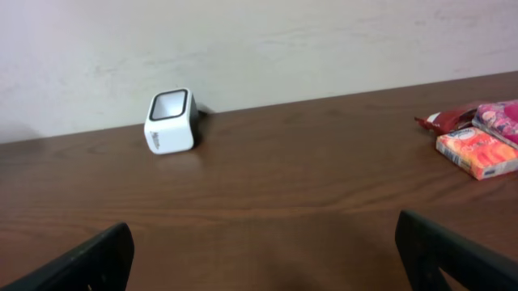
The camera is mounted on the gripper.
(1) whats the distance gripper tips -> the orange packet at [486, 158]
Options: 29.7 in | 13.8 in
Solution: 13.8 in
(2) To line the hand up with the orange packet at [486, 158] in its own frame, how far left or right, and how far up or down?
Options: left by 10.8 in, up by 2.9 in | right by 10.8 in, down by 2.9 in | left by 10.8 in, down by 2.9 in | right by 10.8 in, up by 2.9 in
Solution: right by 10.8 in, down by 2.9 in
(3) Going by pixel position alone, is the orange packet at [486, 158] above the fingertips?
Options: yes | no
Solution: yes
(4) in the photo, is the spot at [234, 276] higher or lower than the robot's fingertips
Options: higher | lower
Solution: lower
